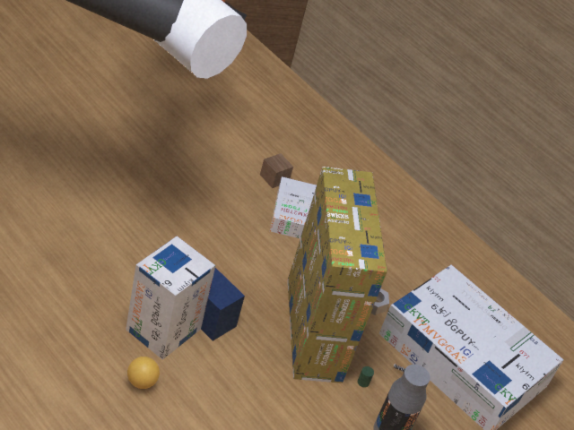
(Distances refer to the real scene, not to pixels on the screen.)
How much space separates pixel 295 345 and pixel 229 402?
0.372ft

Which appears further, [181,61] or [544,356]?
[544,356]

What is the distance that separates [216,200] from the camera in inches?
60.21

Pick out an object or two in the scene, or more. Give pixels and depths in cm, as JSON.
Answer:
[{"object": "ball", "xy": [143, 372], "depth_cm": 125.7}, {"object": "bottle", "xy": [404, 400], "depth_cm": 123.9}]

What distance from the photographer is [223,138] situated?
63.95 inches

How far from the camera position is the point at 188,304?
1280 mm

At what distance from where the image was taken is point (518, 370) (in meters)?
1.340

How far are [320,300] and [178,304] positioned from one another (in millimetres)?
165

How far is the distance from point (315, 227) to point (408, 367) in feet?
0.660

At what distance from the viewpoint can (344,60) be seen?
10.429 feet

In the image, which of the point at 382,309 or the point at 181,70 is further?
the point at 181,70

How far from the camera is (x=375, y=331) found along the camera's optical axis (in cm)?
141.7

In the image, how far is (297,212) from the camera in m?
1.502

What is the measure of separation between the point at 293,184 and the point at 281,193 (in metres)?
0.027

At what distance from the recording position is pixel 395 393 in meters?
1.245

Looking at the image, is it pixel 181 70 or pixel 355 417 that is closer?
pixel 355 417

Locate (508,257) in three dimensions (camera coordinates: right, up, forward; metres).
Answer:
(0.557, -0.107, 2.731)

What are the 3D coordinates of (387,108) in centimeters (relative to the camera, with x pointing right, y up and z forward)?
(28.3, 29.9, 305.8)
